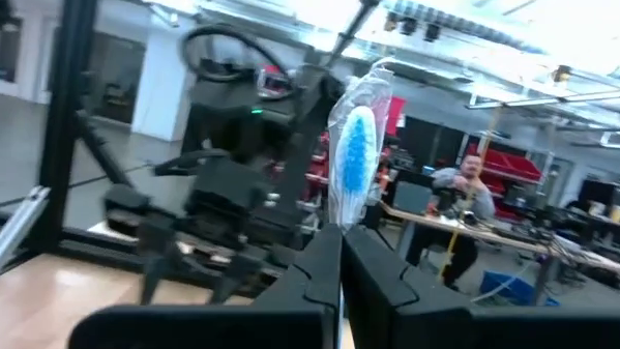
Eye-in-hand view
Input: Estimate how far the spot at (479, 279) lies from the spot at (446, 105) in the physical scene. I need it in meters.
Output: About 2.46 m
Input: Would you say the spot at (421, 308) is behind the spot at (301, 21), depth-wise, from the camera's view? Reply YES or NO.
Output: NO
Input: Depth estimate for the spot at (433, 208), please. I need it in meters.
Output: About 2.33 m
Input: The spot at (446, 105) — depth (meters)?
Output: About 4.64 m
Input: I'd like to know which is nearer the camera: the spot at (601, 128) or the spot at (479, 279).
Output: The spot at (479, 279)
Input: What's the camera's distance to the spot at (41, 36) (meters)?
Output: About 4.00 m
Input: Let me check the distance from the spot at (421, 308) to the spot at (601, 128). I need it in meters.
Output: About 5.91 m
